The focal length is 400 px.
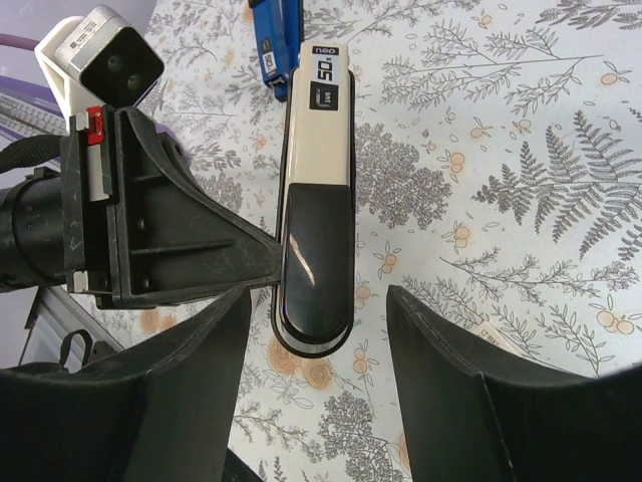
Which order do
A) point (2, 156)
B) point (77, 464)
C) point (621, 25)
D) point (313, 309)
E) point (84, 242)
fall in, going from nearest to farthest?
point (77, 464), point (313, 309), point (84, 242), point (2, 156), point (621, 25)

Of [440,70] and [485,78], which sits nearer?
[485,78]

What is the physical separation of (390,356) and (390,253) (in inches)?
3.27

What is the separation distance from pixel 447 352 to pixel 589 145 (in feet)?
0.83

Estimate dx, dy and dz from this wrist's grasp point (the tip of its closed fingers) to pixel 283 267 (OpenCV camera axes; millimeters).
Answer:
(-13, -11, 4)

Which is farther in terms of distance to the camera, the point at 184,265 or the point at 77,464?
the point at 184,265

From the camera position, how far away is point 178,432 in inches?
3.00

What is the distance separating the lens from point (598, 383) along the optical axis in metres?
0.04

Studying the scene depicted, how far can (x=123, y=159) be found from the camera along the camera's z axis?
0.19 metres

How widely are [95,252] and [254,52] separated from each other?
1.207 feet

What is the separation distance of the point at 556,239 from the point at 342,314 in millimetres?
193

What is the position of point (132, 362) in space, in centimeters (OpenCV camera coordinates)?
(-3.7, 2.3, 7.7)

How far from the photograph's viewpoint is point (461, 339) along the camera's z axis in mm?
93

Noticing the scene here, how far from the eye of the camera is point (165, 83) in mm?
563

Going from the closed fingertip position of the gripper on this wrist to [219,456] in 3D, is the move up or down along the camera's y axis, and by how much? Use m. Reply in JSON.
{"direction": "down", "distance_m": 0.038}

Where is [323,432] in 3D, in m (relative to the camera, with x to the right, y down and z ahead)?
(0.002, 0.159, 0.333)

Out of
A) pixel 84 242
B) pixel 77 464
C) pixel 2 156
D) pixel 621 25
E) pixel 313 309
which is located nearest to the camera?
pixel 77 464

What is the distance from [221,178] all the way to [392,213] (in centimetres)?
22.4

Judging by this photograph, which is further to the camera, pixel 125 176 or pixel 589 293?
pixel 589 293

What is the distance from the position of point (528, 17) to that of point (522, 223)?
6.35 inches

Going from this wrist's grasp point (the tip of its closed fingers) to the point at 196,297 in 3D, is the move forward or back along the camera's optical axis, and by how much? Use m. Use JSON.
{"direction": "forward", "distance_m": 0.040}

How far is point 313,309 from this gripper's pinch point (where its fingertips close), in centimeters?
0.5

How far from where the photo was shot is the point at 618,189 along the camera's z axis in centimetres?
24.9

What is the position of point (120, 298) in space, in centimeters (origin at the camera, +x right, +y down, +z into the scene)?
(-9.1, 2.4, 17.9)

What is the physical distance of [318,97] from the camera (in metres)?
0.18

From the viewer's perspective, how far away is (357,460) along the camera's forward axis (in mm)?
313

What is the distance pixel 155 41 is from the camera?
600 mm
